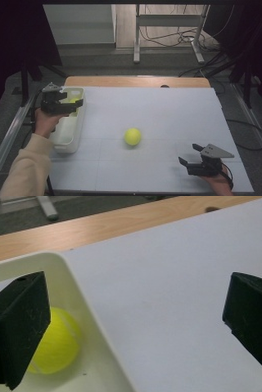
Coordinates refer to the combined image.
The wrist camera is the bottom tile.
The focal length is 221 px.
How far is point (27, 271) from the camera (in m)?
0.225
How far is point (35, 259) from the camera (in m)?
0.219
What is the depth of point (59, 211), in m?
1.523
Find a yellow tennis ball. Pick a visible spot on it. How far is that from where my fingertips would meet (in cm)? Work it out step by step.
Where the fingertips would meet: at (132, 294), depth: about 10.8 cm
Yellow tennis ball: at (55, 342), depth: about 20.8 cm
Forward = object depth - fingertip depth = 20.8 - 10.8 = 10.0 cm
Right of the fingertips: about -6.8 cm
Down from the fingertips: about 4.1 cm
Distance = sqrt(forward^2 + right^2 + down^2) = sqrt(10.0^2 + (-6.8)^2 + 4.1^2) = 12.8 cm
